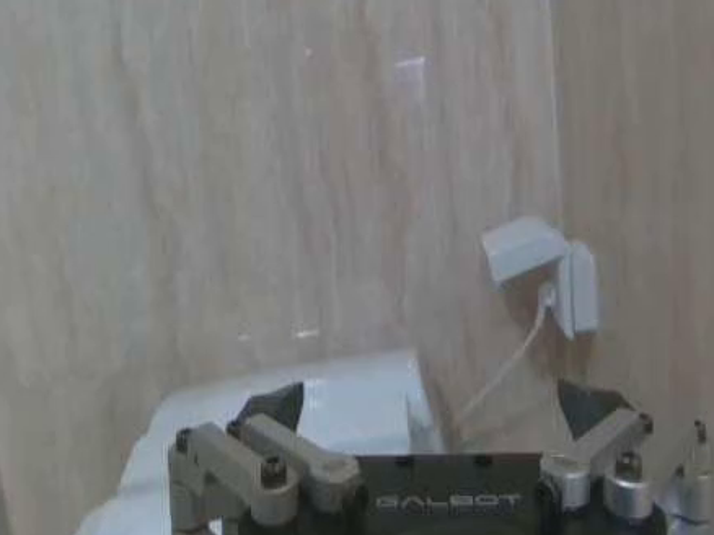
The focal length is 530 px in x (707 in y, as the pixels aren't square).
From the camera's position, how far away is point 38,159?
3.119ft

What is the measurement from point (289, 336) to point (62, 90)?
488mm

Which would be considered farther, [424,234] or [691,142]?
[424,234]

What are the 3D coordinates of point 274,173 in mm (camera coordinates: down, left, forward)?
(-123, 140, 921)

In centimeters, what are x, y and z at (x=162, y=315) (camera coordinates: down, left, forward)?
(6.1, 34.3, 98.2)

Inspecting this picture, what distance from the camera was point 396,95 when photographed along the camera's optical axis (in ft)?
2.895

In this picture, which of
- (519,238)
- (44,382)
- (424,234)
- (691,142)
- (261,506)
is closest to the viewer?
(261,506)

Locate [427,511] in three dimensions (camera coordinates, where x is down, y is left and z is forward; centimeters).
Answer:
(4.8, -1.9, 13.9)

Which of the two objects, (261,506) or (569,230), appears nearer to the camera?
(261,506)

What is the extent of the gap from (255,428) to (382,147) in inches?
30.08

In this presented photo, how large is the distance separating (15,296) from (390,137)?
2.279 ft

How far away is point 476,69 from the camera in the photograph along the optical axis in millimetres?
866

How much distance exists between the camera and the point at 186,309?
3.202 ft

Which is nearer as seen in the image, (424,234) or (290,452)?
(290,452)

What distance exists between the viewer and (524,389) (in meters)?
0.944

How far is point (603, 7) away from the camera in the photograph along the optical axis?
633 millimetres

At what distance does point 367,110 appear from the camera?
89.0cm

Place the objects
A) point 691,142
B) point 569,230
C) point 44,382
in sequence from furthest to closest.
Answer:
point 44,382 > point 569,230 > point 691,142

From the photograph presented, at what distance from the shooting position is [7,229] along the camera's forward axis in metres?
0.977

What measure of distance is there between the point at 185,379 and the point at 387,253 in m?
0.405

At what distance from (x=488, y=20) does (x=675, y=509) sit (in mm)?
789

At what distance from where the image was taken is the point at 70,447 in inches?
40.90

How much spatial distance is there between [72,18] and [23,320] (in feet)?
1.341
